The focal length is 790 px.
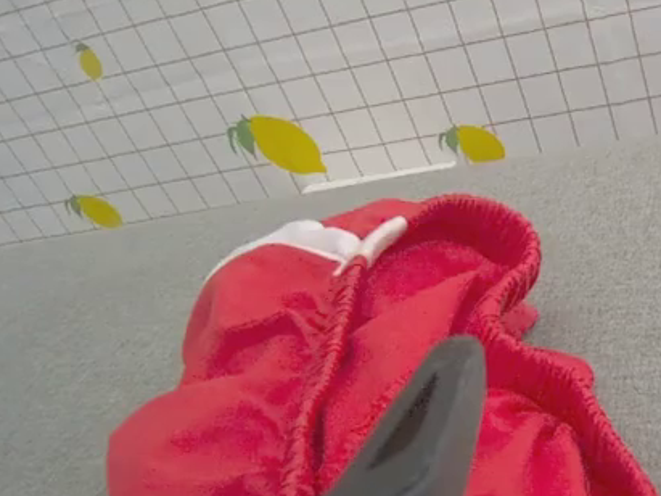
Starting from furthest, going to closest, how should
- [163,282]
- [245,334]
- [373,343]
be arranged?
[163,282] → [245,334] → [373,343]

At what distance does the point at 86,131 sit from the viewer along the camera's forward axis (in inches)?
47.69

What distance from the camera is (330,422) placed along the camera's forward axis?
0.196m

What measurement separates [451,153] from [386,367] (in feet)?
2.667

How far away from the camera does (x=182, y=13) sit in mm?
1044

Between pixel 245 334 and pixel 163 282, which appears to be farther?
pixel 163 282

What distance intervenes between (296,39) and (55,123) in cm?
38.7

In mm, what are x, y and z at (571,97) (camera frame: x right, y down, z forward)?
(269, -176, 893)

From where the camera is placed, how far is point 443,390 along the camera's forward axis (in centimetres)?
9.6

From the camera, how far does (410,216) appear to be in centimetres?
24.6

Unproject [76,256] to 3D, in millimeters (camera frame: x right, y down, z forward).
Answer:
(-142, 7, 546)

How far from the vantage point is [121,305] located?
0.437m

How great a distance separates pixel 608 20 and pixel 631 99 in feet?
0.304

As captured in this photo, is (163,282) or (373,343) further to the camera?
(163,282)

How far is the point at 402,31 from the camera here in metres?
0.939

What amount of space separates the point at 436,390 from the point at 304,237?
0.178 meters

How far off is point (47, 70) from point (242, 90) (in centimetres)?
25.8

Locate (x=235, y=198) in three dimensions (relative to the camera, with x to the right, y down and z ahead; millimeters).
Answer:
(-118, -65, 1186)

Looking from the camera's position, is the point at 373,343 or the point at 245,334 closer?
the point at 373,343

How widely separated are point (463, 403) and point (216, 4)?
97.7 cm

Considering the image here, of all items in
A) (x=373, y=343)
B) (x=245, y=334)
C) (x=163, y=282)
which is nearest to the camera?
(x=373, y=343)

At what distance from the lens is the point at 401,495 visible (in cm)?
8.1

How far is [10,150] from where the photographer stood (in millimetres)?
1283
